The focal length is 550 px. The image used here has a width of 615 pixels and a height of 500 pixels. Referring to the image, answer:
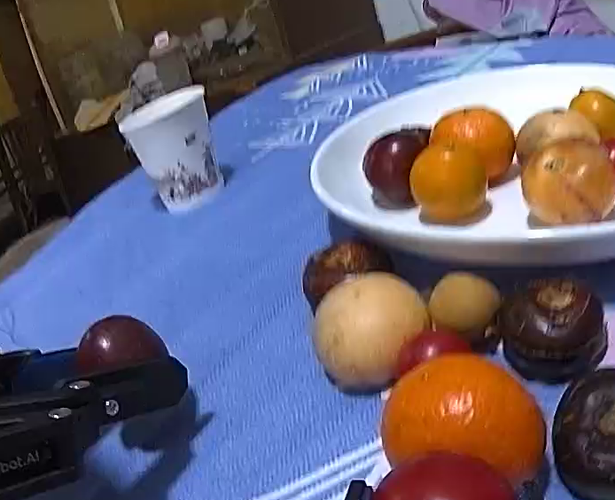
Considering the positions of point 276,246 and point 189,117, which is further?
point 189,117

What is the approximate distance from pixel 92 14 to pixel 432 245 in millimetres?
1943

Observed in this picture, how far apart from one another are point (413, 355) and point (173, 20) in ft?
5.828

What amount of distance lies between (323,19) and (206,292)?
121.4 cm

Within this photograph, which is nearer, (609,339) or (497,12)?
(609,339)

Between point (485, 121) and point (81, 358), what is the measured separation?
0.738 ft

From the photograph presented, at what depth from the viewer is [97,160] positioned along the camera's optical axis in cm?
165.6

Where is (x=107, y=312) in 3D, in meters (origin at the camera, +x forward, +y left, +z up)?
(0.333, 0.129, -0.034)

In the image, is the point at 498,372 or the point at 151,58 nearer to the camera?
the point at 498,372

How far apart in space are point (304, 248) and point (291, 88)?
0.411 meters

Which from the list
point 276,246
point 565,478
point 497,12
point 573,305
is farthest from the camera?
point 497,12

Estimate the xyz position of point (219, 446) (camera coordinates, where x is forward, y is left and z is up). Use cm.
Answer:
(20.2, 3.7, -7.4)

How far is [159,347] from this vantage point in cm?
21.3

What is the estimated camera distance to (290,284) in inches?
11.10

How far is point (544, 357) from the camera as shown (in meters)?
0.166

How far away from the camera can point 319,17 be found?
132.9 cm

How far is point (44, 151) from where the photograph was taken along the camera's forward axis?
5.796 ft

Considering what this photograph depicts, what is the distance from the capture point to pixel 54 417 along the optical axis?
134mm

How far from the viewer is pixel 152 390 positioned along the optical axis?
7.51 inches

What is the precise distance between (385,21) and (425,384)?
1558mm

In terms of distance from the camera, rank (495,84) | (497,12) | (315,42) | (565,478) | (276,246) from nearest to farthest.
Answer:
(565,478)
(276,246)
(495,84)
(497,12)
(315,42)

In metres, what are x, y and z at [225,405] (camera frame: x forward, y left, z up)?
(0.221, 0.036, -0.063)

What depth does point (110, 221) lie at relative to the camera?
1.545 ft
